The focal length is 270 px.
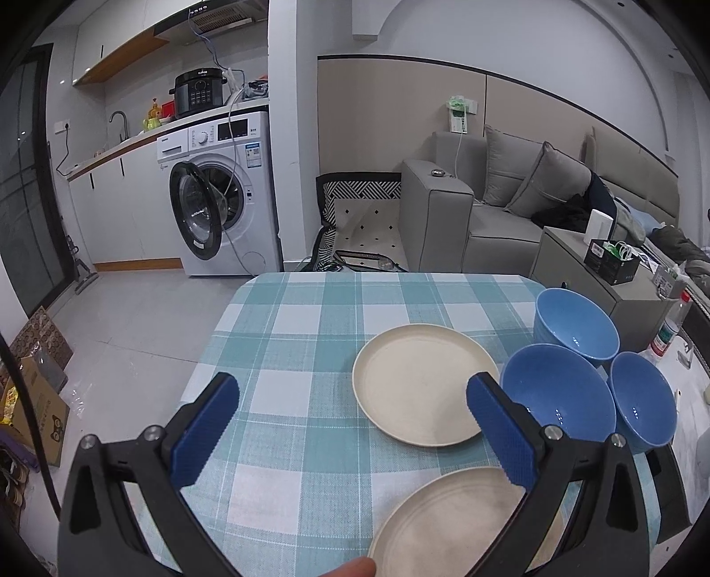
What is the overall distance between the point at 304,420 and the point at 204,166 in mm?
1213

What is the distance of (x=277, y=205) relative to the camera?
1.20 meters

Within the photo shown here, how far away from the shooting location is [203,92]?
903mm

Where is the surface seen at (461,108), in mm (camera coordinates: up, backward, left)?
(1087, -1218, -637)

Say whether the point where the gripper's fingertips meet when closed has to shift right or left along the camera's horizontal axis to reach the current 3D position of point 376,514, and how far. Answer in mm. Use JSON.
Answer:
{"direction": "right", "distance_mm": 25}

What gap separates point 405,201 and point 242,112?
97.4 centimetres

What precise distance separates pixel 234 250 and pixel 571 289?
144.7cm

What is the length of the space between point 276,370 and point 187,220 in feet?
3.80

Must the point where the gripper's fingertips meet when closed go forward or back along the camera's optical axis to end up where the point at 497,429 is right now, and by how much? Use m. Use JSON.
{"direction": "back", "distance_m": 0.053}

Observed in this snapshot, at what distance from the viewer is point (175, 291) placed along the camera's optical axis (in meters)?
1.32

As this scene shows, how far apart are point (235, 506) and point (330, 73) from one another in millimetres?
1839

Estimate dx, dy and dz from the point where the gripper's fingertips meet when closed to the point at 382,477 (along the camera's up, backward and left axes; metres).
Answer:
(-0.160, -0.110, -0.032)

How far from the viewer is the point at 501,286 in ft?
1.73

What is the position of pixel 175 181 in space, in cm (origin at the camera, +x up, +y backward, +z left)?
(53.2, -100.5, 83.4)

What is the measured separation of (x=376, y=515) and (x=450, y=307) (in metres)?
0.37

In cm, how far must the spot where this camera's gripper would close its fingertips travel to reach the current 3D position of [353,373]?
20.7

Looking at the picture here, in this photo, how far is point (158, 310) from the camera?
1.18 m

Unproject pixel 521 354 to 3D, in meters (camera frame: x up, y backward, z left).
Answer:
(-0.070, -0.269, -0.198)

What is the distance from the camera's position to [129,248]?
1.41 metres

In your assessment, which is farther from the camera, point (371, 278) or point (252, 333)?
point (371, 278)

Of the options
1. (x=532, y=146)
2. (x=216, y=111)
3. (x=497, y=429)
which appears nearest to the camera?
(x=497, y=429)

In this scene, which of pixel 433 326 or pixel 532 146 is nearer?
pixel 433 326

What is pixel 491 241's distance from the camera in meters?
0.99

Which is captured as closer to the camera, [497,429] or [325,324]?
[497,429]

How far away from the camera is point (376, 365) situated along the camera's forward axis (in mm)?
364

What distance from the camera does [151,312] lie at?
3.826 feet

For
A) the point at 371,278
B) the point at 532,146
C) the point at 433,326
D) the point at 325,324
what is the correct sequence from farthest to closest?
the point at 532,146
the point at 371,278
the point at 325,324
the point at 433,326
